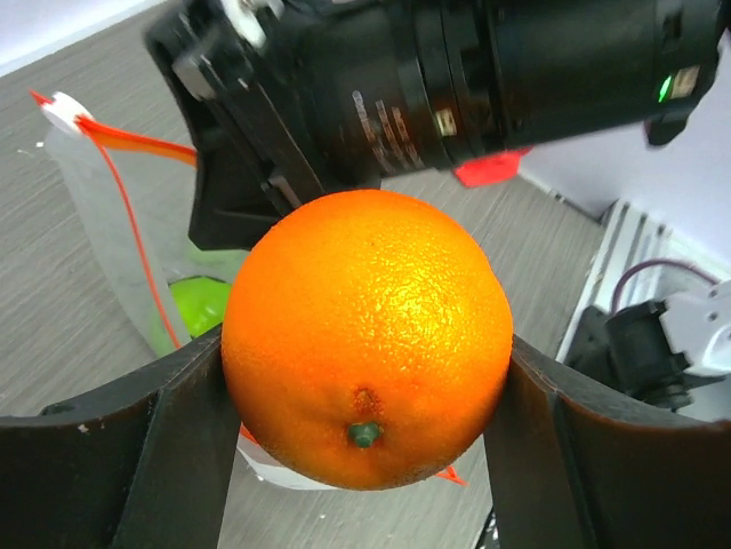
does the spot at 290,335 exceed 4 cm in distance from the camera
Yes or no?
yes
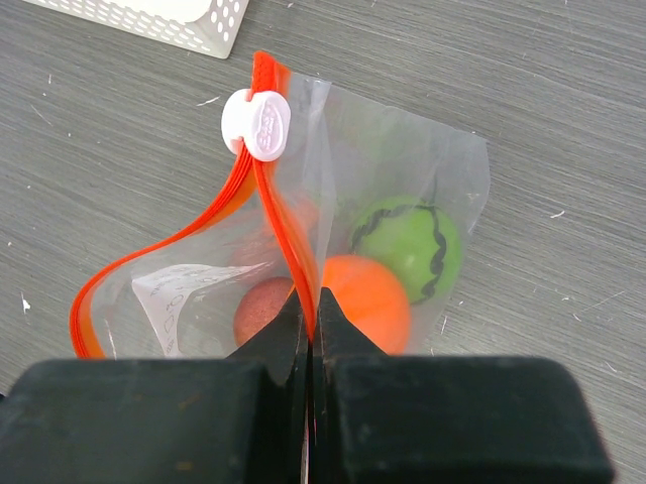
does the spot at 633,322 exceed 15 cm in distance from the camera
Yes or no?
yes
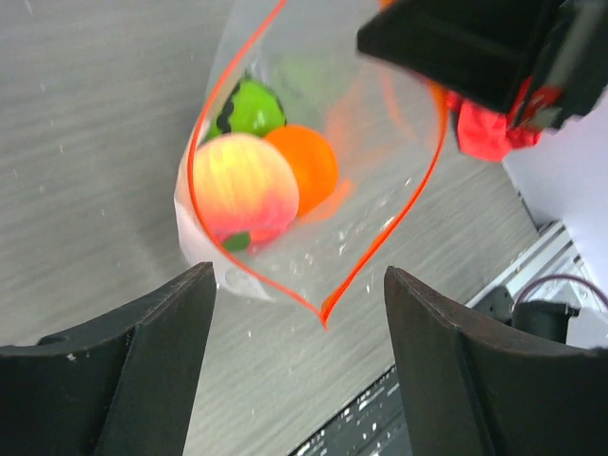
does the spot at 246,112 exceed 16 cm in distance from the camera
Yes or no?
yes
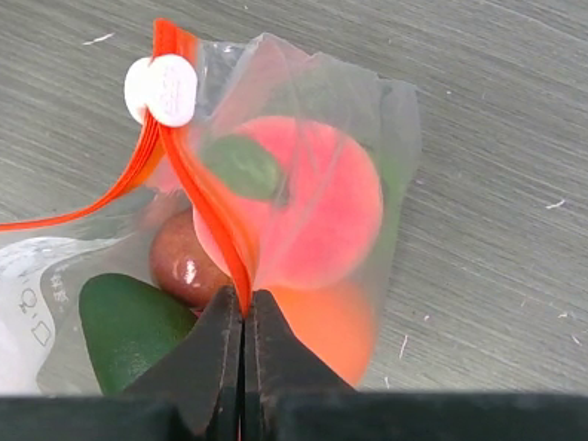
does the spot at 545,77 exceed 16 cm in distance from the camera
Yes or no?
yes
